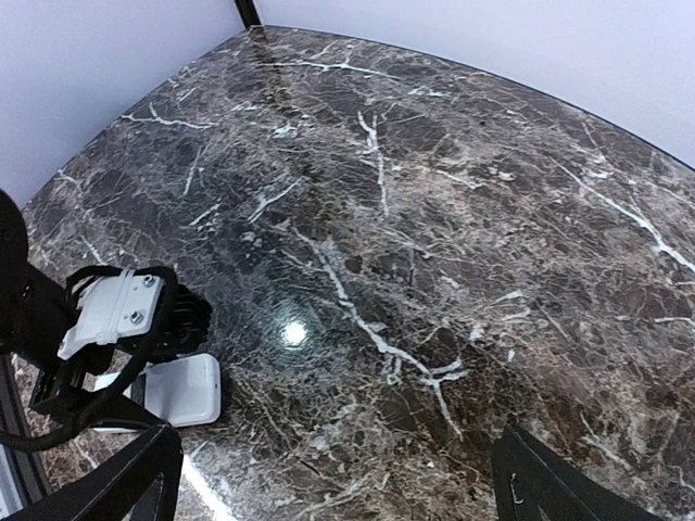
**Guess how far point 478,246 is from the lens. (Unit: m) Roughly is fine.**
0.30

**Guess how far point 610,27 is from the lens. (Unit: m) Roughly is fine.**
0.28

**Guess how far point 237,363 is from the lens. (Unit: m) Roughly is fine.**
0.28

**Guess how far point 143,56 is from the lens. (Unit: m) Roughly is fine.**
0.61

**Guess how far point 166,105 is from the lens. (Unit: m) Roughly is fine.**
0.56

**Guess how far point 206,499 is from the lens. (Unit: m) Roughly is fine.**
0.23

